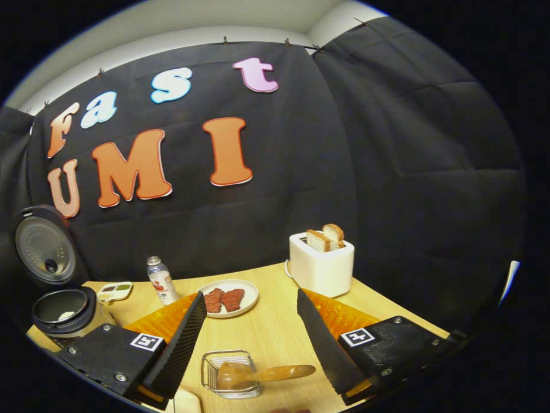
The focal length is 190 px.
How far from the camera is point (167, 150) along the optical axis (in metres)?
0.595

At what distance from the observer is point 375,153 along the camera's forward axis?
73.0 cm

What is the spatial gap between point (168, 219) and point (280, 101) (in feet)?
2.420

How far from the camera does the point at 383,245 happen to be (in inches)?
29.29

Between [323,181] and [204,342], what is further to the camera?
[323,181]

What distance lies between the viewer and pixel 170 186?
2.026 feet

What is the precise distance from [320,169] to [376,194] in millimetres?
290

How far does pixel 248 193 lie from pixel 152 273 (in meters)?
0.468

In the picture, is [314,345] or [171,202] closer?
[314,345]

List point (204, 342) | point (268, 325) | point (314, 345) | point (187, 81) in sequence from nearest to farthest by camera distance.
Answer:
point (314, 345) → point (204, 342) → point (268, 325) → point (187, 81)

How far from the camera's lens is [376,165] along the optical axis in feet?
2.419

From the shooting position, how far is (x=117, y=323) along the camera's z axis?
0.281 meters

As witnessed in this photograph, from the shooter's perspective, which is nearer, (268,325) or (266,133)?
(268,325)

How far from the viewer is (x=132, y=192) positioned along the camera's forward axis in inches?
22.40

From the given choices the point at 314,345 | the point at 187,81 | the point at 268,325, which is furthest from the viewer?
the point at 187,81

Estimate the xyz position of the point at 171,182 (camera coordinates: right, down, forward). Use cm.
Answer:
(-38.2, -10.6, 61.8)

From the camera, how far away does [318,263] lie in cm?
40.1

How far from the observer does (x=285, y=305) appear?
429mm

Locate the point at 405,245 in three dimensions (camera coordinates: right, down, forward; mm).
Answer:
(572, 182, 651)

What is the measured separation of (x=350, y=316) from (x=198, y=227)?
0.674 meters

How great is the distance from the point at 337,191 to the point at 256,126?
477 mm

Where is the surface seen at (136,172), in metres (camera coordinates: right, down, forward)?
(-0.523, -0.153, 0.564)

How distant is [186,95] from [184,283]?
2.824 ft
